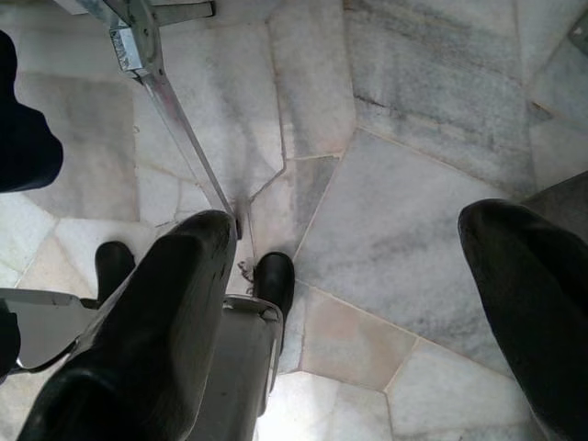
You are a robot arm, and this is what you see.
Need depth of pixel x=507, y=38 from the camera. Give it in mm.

652 millimetres.

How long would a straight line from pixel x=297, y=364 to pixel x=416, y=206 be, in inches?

Looks like 13.8 inches.

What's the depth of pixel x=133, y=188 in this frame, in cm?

Approximately 68.0 centimetres.

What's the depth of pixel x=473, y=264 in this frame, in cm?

Somewhere near 9.3 centimetres.

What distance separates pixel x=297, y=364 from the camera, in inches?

Approximately 26.3 inches.

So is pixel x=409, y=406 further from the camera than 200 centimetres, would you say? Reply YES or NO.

NO.

